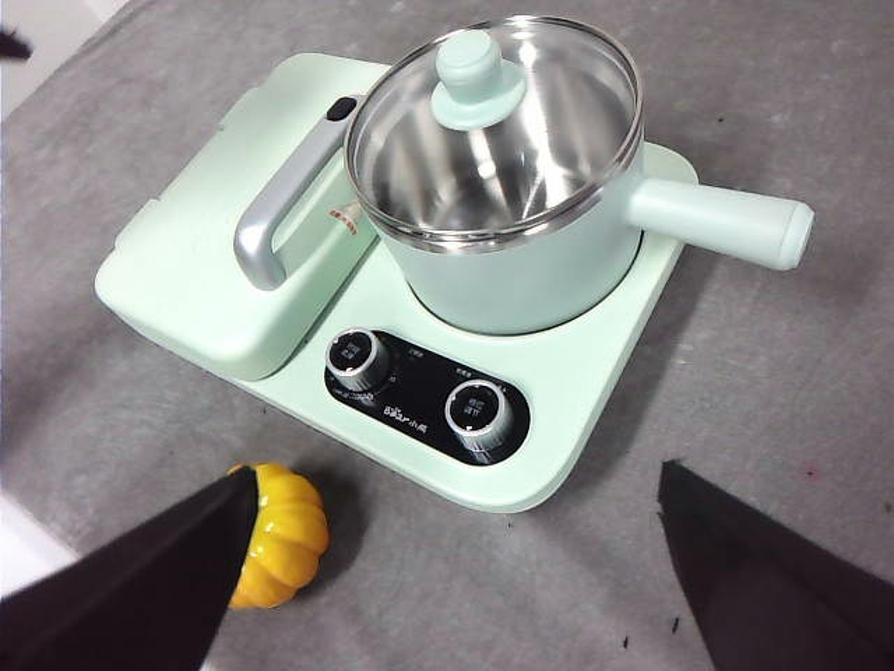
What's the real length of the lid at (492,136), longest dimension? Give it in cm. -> Approximately 15.6 cm.
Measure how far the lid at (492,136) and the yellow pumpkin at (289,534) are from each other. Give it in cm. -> Approximately 23.8 cm.
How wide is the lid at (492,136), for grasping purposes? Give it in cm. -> Approximately 10.7 cm.
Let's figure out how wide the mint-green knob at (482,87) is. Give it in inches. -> Approximately 1.7 in.
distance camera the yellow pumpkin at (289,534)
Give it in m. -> Approximately 0.349 m.
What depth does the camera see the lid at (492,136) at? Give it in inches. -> Approximately 12.3 in.
